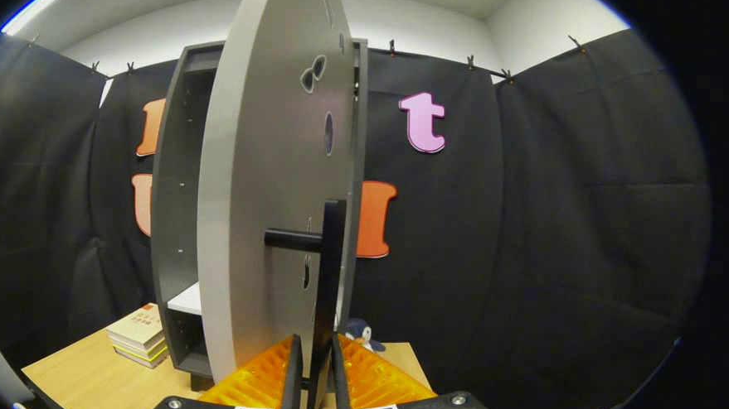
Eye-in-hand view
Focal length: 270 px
[request] Now find how far the surface at [387, 177] is from the surface at [528, 162]. Use inches.
[reply] 23 inches
[request] How much distance separates the camera from the surface at [528, 162], in inches?
[reply] 37 inches
[request] Give me the depth of the surface at [175, 58]. Use inches.
[reply] 33 inches
[request] Checking: how far is the surface at [94, 169] from my camera right now, in inches?
[reply] 29 inches
[request] What's the distance to the surface at [449, 313] from the camera position, in inches?
[reply] 36 inches
[request] I'd like the distance from the camera to the surface at [387, 177]. Use inches.
[reply] 36 inches
[request] How far does the surface at [99, 167] lie from the point of view of this shot, in inches?
[reply] 29 inches
